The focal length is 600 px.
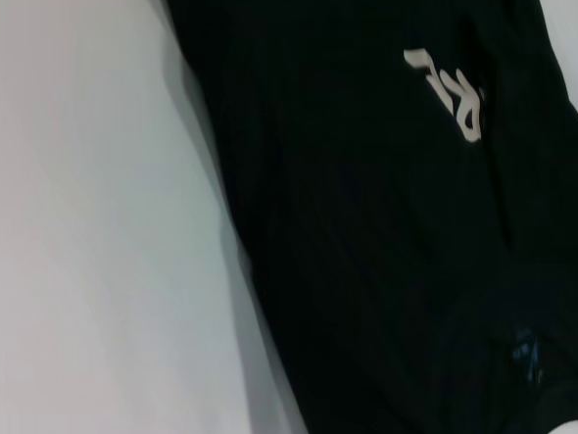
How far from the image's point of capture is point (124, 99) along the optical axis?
22.6cm

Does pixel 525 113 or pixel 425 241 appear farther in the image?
pixel 525 113

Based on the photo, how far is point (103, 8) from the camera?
0.745 feet

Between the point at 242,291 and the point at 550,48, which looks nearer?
the point at 242,291

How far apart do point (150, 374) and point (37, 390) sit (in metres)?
0.04

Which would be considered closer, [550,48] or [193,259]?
[193,259]

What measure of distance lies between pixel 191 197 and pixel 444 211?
0.17m

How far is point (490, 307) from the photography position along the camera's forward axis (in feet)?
1.17

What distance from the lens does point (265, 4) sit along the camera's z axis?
28.9cm

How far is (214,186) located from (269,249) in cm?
3.5

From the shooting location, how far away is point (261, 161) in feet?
0.84

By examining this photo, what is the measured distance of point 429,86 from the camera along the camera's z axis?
0.37m

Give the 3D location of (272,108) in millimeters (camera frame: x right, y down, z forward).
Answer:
(-7, -49, 271)

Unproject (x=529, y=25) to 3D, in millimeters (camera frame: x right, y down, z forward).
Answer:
(205, -163, 512)

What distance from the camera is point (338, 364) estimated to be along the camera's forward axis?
25.4 centimetres

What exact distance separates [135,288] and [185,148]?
6.2cm

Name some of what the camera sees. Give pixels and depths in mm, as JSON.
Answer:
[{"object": "shirt", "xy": [397, 230], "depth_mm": 315}]

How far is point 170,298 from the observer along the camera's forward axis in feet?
0.73
